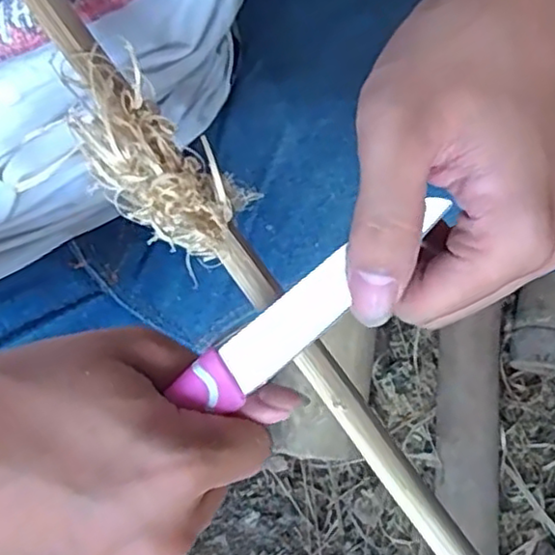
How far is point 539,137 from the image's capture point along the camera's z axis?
182 mm

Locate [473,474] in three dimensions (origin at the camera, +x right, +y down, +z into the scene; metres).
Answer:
(0.136, 0.136, 0.431)

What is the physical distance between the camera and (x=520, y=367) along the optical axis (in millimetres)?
497

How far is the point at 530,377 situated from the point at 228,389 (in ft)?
1.16

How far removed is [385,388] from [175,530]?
32.2 centimetres

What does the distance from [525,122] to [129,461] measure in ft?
0.50

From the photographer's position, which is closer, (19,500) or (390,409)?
(19,500)

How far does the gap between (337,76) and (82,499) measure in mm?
247

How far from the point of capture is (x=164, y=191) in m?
0.21

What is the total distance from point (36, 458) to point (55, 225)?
0.14 metres

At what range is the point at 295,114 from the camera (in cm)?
35.7

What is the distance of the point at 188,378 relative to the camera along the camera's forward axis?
0.22 m

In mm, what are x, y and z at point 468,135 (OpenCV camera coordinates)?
(54, -40, 181)

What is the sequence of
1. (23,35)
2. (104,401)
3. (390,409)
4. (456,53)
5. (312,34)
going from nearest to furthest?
(456,53) → (104,401) → (23,35) → (312,34) → (390,409)

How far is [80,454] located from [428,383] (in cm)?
34.3

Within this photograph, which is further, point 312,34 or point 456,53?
point 312,34

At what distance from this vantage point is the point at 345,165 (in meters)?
0.35

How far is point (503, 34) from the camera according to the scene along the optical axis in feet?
0.59

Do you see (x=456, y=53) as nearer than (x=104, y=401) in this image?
Yes

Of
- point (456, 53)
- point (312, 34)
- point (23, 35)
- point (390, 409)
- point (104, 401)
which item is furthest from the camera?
point (390, 409)

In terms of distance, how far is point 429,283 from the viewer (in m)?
0.20

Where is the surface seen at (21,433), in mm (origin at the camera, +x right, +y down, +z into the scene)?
(-75, 47, 205)

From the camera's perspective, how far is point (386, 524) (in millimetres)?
468
